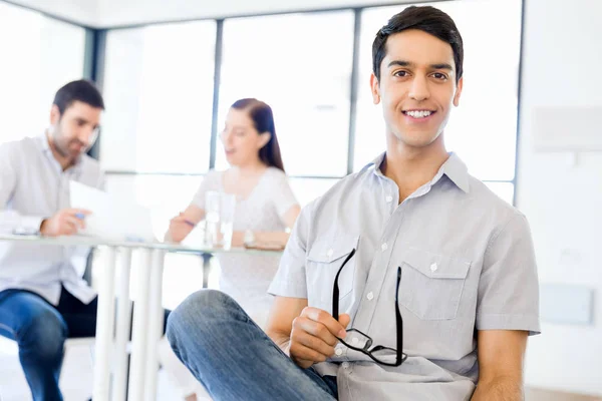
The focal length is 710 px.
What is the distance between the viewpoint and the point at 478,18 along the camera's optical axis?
4312 millimetres

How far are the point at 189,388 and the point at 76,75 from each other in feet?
12.2

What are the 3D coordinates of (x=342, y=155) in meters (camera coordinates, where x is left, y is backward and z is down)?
(-0.27, -4.68, -0.29)

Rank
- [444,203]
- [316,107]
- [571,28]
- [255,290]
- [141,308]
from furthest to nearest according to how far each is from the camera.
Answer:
[316,107] > [571,28] > [255,290] > [141,308] > [444,203]

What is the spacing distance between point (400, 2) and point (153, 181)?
7.29 ft

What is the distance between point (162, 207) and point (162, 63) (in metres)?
1.08

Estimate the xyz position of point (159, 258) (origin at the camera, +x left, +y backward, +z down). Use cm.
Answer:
(42, -209, 17)

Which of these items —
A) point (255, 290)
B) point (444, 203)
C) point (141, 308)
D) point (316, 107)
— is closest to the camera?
point (444, 203)

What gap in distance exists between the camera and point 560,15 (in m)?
4.07

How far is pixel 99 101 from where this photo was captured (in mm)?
2783

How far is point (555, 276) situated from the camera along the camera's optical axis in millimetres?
3963

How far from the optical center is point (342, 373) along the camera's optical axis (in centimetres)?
122

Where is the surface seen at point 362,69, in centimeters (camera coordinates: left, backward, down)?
(-40, -465, -85)

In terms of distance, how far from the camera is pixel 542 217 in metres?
4.02

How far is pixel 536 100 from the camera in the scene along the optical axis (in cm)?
411

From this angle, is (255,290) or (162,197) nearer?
(255,290)

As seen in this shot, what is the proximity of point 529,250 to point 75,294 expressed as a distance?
1.85m

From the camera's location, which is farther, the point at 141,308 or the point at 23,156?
the point at 23,156

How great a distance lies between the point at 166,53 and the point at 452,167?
173 inches

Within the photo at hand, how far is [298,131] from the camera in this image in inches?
190

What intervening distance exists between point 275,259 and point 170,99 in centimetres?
311

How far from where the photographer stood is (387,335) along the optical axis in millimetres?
1208

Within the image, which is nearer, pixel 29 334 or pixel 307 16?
pixel 29 334
